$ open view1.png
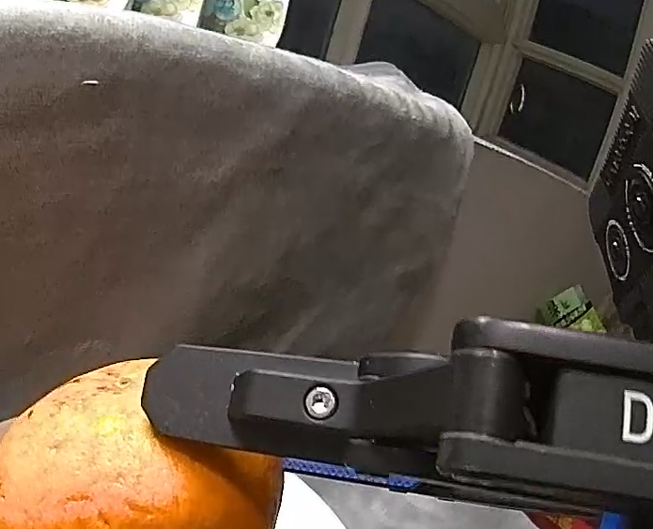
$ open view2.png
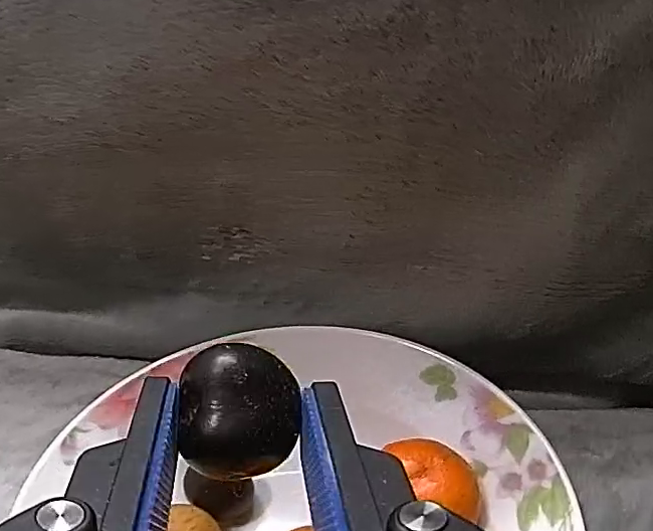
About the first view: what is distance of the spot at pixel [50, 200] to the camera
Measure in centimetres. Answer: 18.2 centimetres
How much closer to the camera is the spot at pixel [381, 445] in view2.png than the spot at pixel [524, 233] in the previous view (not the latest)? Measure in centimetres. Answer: 31.7 centimetres
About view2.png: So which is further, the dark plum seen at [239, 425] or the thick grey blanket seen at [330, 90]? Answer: the thick grey blanket
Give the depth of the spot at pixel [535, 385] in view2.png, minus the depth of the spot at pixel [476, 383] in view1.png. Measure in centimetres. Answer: 16.6 centimetres
